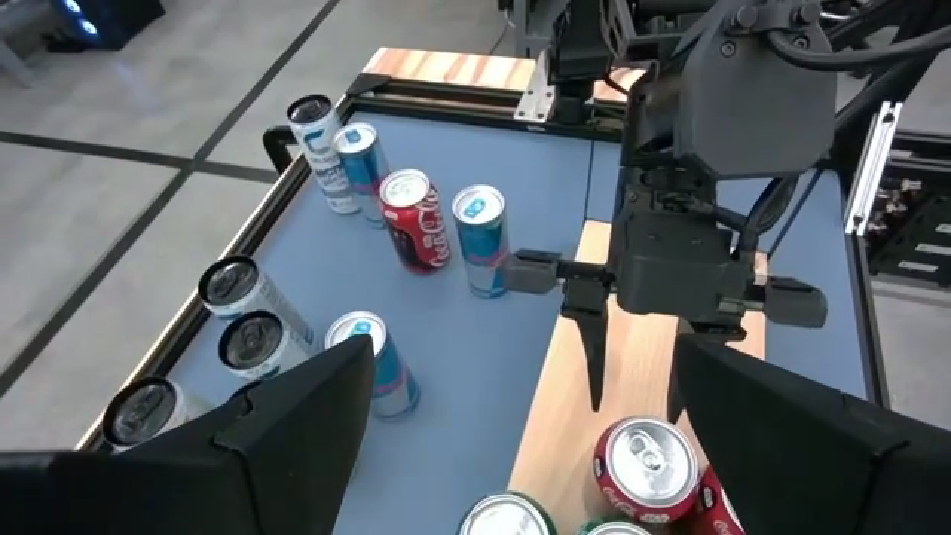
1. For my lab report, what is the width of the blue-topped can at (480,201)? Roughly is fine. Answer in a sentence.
The blue-topped can at (480,201) is approximately 5 cm in width.
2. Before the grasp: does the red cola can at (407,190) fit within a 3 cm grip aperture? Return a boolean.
False
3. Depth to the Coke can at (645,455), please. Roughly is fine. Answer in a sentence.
Measured from the camera, the Coke can at (645,455) is 29 cm away.
